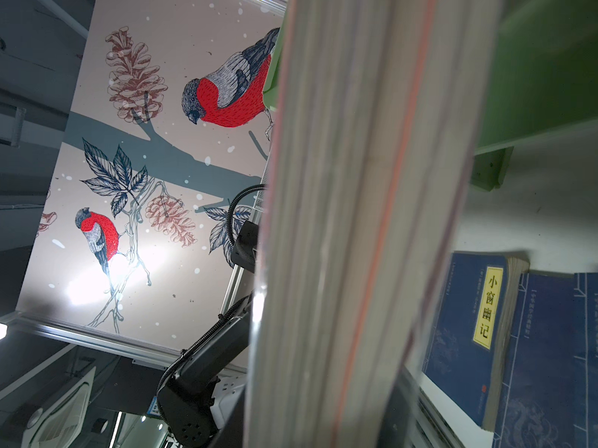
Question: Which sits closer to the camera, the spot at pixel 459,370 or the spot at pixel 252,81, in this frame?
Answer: the spot at pixel 459,370

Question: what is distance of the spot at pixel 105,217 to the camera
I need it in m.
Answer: About 0.750 m from the camera.

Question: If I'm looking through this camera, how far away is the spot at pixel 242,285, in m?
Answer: That's 0.789 m.

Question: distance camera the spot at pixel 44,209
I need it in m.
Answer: Somewhere near 0.735 m.

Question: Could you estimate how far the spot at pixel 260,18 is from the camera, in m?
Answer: 0.727 m.

